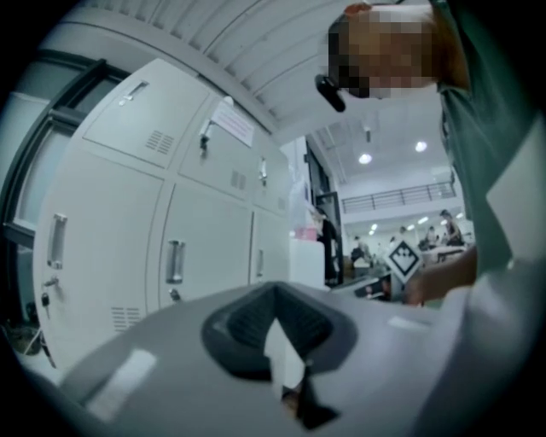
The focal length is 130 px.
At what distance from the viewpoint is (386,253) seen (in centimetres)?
19.0

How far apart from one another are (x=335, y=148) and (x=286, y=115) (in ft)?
12.694

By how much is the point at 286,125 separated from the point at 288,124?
39 mm

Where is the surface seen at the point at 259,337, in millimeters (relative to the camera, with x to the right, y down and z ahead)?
(-11, 90, 75)

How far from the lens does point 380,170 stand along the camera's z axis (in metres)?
4.895

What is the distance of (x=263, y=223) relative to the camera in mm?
547

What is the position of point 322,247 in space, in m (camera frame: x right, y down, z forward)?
(0.403, 0.242, 1.017)

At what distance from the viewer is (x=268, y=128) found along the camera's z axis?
4.834 ft

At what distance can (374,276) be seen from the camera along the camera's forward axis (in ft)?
0.676

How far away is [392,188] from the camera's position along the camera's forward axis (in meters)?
4.459

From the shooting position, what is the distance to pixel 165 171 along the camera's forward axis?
26.7 centimetres

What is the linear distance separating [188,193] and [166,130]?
207 mm

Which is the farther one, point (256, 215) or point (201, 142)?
point (256, 215)

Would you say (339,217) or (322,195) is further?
(322,195)

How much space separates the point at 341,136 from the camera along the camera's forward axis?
12.584 ft

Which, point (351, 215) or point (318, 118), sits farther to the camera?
point (351, 215)

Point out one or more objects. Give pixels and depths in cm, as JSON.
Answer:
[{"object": "locker doors", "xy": [205, 239], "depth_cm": 33.7}]

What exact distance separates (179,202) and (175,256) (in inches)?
5.46
